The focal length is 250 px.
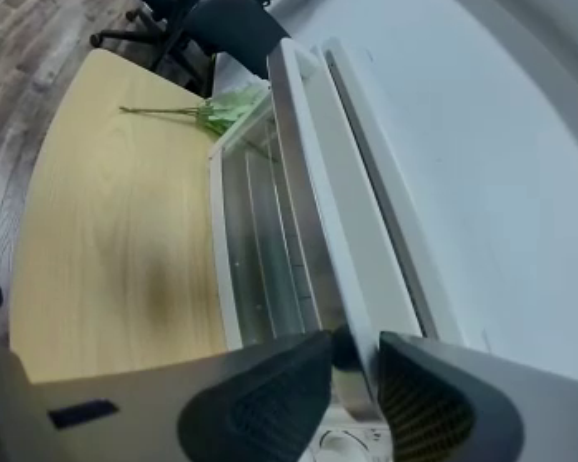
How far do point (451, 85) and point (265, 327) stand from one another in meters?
0.692

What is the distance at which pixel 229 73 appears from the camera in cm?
135.5

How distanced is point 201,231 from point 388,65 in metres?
0.718

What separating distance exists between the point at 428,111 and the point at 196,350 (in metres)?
0.693

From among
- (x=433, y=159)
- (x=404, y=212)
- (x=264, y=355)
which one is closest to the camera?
(x=264, y=355)

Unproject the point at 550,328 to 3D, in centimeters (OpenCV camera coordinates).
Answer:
(48.6, 21.0, 30.2)

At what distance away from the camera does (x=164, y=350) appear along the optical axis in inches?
10.46

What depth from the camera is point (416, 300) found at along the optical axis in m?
0.146

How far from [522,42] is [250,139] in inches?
28.78

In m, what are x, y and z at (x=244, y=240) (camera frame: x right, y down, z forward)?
(-0.053, 0.012, 0.307)

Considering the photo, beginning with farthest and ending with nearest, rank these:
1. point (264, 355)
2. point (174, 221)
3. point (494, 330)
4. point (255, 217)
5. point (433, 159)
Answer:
1. point (433, 159)
2. point (494, 330)
3. point (174, 221)
4. point (255, 217)
5. point (264, 355)

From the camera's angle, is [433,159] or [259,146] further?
[433,159]

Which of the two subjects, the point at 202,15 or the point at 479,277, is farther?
the point at 202,15

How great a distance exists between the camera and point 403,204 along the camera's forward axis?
160mm

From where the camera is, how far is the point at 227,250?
327 millimetres

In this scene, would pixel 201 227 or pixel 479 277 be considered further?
pixel 479 277

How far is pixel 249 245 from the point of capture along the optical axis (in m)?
0.300

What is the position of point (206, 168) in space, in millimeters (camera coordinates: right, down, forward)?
(-135, -98, 402)

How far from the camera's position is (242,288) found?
0.979 feet

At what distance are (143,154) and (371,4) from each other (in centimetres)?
100.1

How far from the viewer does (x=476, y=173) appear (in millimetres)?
444

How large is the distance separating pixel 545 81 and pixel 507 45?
0.157 meters

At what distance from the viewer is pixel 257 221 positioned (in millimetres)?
294
